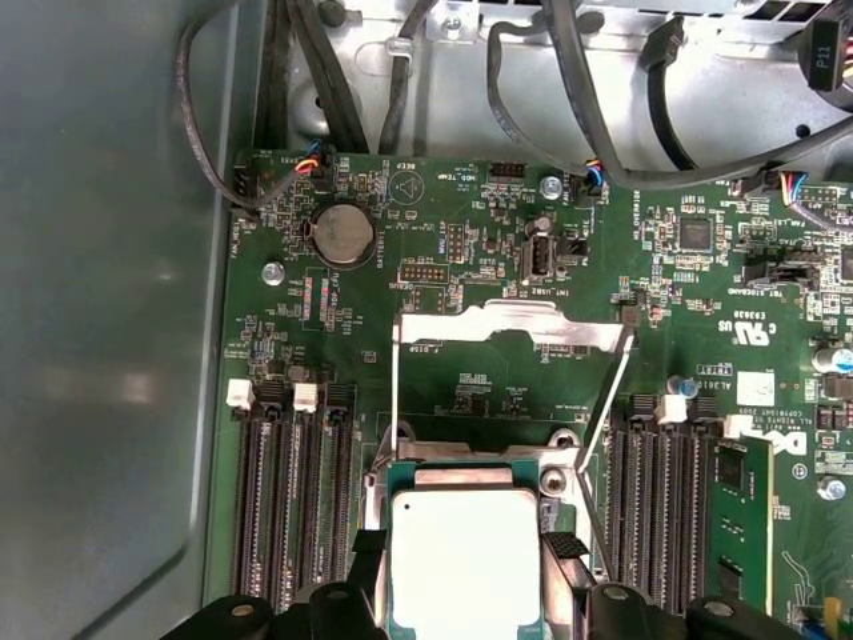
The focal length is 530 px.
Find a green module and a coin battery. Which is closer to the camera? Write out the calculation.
Green module: pixel (744, 520), depth ≈ 15.5 cm
Coin battery: pixel (341, 235), depth ≈ 17.6 cm
Depths: 15.5 < 17.6
Closer: green module
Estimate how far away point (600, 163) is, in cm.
16.1
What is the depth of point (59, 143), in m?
0.100
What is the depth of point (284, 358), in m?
0.179
